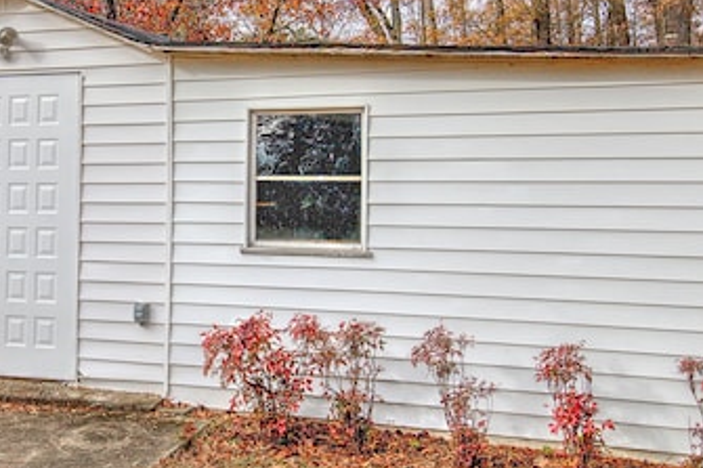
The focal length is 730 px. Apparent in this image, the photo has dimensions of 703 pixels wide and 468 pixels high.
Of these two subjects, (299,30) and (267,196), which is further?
(299,30)

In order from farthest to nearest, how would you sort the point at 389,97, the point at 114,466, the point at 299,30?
the point at 299,30 → the point at 389,97 → the point at 114,466

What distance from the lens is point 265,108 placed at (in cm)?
520

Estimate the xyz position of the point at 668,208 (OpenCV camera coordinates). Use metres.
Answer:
(1.90, -0.16, 4.75)

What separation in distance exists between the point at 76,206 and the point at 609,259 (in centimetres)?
378

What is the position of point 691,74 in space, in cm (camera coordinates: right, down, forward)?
(202, -97, 466)

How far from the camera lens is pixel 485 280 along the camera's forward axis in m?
4.96

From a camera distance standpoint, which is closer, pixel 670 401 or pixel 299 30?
pixel 670 401

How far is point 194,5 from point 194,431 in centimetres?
921

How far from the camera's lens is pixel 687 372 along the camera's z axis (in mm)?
4581

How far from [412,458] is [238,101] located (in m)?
2.68

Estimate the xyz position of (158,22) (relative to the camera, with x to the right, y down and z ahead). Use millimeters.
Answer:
(-3216, -3526, 11760)

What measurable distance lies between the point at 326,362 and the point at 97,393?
1.93m

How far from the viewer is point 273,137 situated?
5258 mm

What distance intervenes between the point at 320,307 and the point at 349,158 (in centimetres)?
106

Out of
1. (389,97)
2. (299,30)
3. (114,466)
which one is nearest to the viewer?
(114,466)

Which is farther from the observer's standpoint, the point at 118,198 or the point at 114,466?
the point at 118,198

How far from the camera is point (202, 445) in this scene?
15.3 ft

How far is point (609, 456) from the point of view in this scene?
4.81 meters

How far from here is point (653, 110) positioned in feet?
15.5

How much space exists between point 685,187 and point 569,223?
683mm

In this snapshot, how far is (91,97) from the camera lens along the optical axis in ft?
17.8

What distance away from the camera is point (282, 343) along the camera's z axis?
16.8 ft
